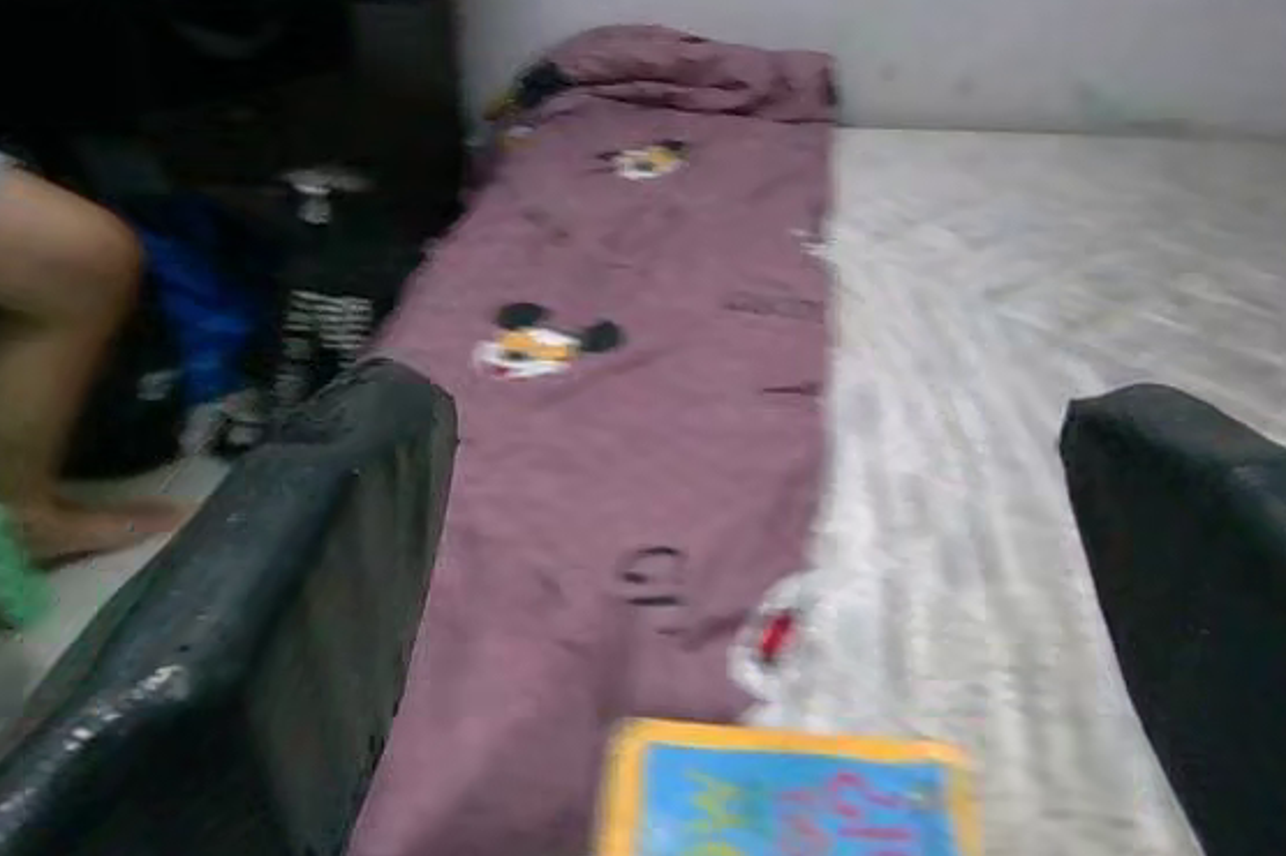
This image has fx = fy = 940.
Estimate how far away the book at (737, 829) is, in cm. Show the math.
True span ≈ 18.8 cm
Opposite edges: (597, 829), (979, 829)
Span in the image = 979 − 597 = 382 px
Distance from the camera = focal length × true span / span in the image = 940 × 18.8 / 382 = 46.3 cm
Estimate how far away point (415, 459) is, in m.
0.084
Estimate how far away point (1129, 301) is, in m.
0.960
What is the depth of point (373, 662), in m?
0.077
